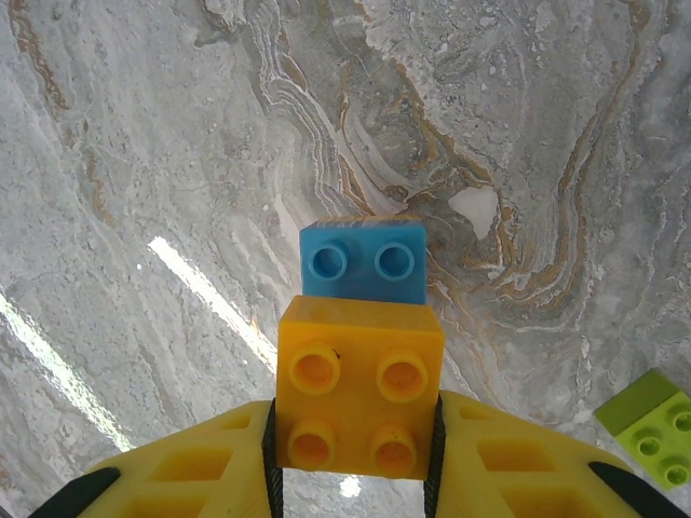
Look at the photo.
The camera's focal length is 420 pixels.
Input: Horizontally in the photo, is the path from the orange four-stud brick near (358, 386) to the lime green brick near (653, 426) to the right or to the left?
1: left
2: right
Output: 2
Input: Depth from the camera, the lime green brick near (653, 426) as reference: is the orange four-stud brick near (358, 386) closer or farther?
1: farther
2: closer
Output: 2
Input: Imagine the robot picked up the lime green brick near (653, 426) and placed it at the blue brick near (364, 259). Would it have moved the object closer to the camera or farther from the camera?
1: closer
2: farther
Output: 1
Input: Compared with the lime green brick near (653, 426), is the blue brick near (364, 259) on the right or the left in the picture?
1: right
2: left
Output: 2
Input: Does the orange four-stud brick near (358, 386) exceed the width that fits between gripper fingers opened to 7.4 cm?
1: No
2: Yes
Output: 1
